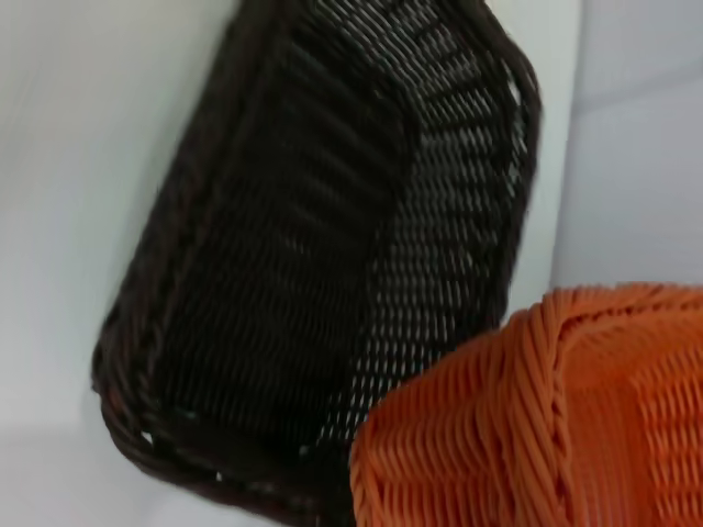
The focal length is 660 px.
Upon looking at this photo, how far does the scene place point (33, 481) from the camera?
0.291 m

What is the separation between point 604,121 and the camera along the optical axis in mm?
627

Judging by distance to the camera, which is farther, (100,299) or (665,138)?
(665,138)

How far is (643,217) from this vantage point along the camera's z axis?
0.587m

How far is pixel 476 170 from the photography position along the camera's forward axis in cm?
41.3

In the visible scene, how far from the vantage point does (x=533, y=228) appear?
22.79 inches

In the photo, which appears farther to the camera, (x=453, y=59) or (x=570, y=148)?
(x=570, y=148)

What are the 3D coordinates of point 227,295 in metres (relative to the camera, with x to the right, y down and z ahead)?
(-0.069, 0.016, 0.350)

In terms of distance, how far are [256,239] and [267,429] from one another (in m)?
0.104

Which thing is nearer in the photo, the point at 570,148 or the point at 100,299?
the point at 100,299

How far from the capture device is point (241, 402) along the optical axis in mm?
352

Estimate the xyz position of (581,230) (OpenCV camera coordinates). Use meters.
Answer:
(0.207, -0.033, 0.621)

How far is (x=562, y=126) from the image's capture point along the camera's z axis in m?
0.624

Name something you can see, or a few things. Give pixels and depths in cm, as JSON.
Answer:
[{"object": "brown basket", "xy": [317, 242], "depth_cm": 39.4}]

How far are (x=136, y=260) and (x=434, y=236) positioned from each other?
212mm

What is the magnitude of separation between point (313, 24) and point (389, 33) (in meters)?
0.046

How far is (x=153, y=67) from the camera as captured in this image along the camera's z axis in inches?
13.61

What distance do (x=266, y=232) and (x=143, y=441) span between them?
16.7cm
